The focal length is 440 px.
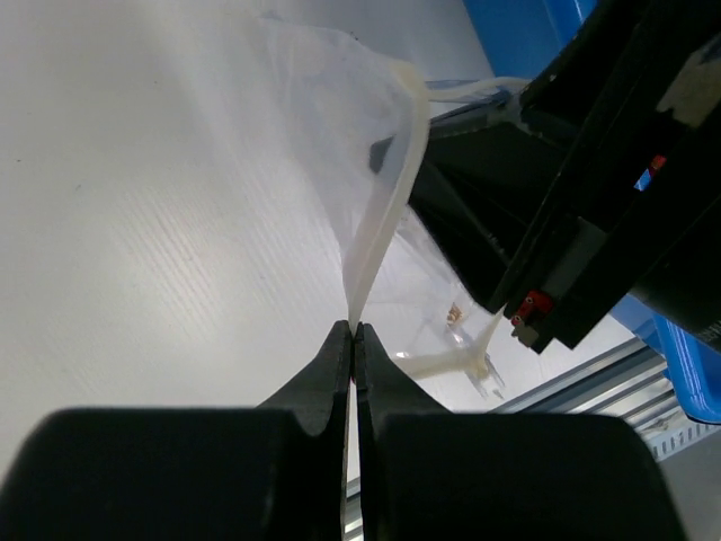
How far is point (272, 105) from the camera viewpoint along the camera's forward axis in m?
0.265

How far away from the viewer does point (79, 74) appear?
23.7 centimetres

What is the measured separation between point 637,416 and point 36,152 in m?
0.544

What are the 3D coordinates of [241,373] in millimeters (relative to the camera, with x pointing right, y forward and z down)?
(-88, 319, 72)

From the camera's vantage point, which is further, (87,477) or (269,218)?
(269,218)

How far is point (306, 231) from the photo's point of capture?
29.7 centimetres

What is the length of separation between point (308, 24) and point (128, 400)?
27.4 cm

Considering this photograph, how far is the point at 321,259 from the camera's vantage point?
0.306 m

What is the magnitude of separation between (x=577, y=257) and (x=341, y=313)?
0.748 ft

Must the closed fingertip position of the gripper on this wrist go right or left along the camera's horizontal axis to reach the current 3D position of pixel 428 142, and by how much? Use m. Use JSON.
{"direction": "right", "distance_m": 0.024}

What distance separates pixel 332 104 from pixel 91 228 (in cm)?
16.3

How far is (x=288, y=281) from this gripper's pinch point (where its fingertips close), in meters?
0.164

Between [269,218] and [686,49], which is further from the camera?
[269,218]

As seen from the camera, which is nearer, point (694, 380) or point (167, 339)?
point (694, 380)

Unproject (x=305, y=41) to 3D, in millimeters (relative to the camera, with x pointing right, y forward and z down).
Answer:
(-33, 257, -138)

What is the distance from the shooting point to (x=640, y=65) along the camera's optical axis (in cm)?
7.8

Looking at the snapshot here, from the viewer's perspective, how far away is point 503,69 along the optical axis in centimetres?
27.2

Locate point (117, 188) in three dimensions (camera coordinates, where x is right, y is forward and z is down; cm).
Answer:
(-14.6, 26.0, -5.1)

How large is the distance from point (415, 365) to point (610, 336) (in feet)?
0.627

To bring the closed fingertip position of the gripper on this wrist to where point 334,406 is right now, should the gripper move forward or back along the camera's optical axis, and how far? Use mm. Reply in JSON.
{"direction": "back", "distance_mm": 69}

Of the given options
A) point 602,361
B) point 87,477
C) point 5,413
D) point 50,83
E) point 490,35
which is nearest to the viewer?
point 87,477

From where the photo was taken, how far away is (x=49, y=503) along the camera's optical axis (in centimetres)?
3.0

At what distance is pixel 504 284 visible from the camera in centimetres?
13.0

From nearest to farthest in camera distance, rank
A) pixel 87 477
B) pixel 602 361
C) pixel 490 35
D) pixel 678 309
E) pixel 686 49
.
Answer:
pixel 87 477
pixel 686 49
pixel 678 309
pixel 490 35
pixel 602 361

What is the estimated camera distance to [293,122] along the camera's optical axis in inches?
10.70

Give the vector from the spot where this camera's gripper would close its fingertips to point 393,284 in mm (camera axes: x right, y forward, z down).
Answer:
(24, 165, -12)

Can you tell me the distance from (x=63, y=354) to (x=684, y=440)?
1.932ft
